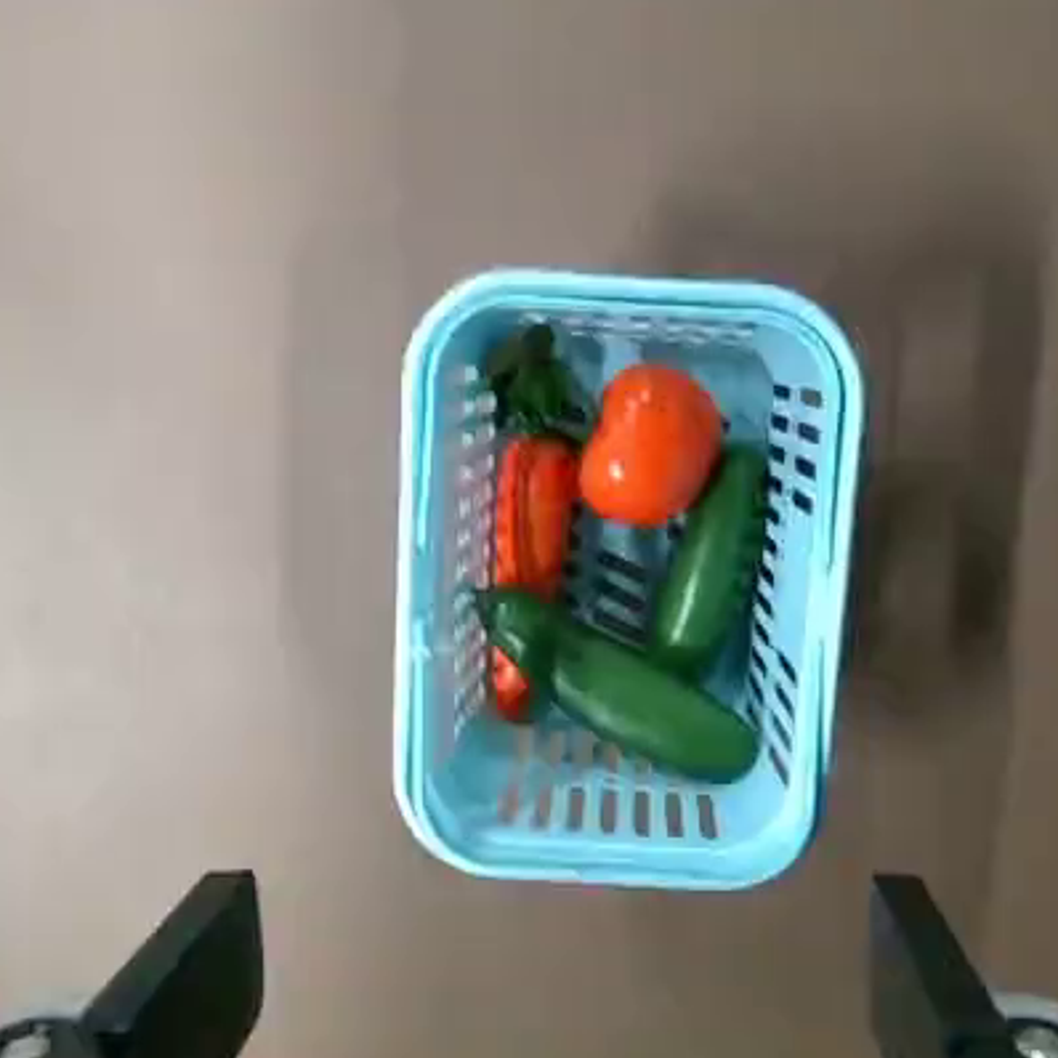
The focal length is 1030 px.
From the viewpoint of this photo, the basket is 53 centimeters away.
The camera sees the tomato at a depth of 52 centimeters.
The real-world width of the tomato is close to 7 centimeters.
